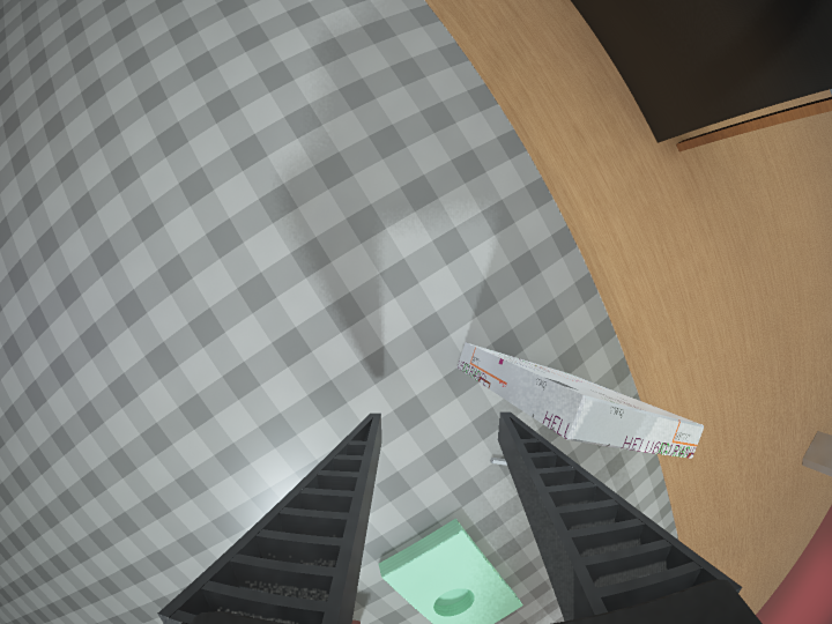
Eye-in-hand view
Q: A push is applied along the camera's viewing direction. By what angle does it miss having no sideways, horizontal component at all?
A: 14°
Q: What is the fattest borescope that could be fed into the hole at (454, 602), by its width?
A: 27 millimetres
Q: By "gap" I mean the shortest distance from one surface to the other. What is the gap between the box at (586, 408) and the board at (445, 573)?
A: 86 millimetres
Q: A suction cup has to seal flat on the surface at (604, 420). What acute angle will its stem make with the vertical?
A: 0°
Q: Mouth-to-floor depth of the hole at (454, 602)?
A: 11 millimetres
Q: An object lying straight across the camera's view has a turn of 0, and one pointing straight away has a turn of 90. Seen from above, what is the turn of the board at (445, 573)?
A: 59°
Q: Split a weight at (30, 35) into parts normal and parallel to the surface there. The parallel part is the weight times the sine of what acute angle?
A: 0°
